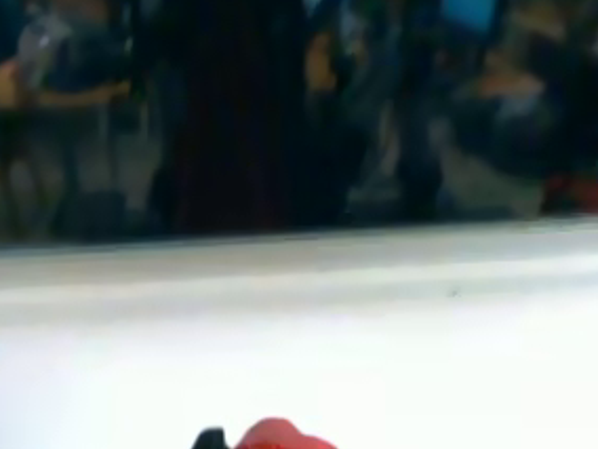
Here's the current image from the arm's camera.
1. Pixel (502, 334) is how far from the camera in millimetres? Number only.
521
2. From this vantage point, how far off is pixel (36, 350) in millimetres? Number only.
483
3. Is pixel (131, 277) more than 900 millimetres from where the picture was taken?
no
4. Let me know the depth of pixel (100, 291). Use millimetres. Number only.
473
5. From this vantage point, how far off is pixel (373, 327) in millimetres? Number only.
506
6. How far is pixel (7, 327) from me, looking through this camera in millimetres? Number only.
473
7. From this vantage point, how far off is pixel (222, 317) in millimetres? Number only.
488
